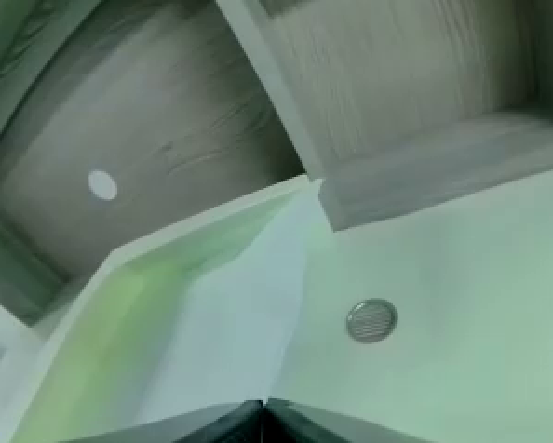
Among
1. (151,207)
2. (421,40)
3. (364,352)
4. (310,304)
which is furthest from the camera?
(151,207)

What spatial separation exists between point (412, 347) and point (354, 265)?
6.9cm

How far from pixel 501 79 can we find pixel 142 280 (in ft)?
1.380

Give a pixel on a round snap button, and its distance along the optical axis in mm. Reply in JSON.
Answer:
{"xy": [373, 319], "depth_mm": 146}

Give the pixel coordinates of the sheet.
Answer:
(231,319)

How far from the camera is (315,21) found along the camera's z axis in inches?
9.47

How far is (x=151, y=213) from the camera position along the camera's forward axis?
39.5 cm

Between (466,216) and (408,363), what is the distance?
11.1cm

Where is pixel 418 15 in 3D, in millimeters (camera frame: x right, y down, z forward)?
(132, -197, 224)

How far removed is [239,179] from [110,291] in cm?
19.7

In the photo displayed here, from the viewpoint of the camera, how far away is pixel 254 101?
291mm

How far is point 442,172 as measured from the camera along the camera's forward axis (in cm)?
22.2

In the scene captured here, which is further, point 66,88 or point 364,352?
point 66,88

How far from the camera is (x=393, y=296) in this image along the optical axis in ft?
0.493

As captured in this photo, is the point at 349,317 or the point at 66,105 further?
the point at 66,105

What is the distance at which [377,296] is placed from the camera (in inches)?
6.11

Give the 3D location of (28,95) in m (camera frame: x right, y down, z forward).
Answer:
(-0.322, -0.177, 0.286)

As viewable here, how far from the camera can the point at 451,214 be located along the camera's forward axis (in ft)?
0.585

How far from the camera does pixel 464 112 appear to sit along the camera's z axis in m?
0.270
